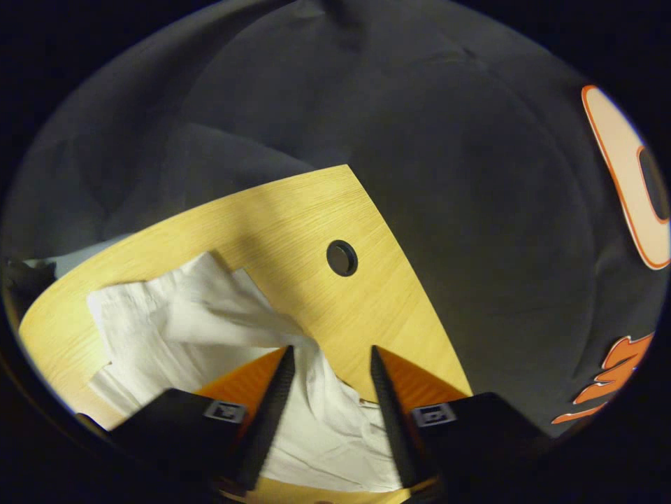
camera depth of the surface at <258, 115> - 30 centimetres.
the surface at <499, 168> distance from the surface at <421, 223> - 17 centimetres.
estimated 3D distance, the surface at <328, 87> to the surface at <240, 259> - 32 centimetres.
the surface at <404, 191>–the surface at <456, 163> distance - 10 centimetres.
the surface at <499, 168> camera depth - 21 centimetres.
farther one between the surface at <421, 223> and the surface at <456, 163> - The surface at <421, 223>.
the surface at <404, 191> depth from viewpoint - 34 centimetres.
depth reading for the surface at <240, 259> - 24 centimetres.
